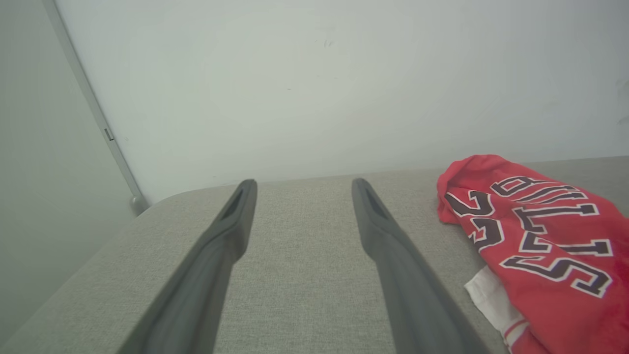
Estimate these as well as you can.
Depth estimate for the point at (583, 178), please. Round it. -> 36 centimetres.
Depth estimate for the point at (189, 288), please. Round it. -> 6 centimetres.
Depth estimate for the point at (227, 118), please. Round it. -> 65 centimetres.
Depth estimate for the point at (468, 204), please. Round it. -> 28 centimetres.
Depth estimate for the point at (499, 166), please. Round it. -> 30 centimetres.
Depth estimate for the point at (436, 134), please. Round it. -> 62 centimetres.
